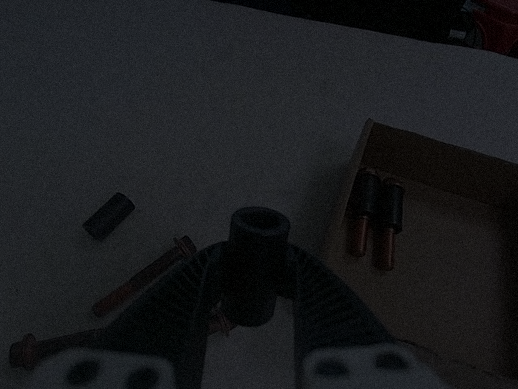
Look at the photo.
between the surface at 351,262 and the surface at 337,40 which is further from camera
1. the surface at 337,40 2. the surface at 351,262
1
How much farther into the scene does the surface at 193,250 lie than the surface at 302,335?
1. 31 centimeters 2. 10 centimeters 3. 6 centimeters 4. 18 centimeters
4
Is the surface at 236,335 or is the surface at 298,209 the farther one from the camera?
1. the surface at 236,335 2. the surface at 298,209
2
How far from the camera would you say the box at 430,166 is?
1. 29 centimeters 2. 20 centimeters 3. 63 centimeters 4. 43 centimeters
1
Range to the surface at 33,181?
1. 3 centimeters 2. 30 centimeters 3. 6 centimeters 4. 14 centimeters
2
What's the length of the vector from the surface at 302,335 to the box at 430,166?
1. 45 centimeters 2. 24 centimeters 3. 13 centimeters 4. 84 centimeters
2
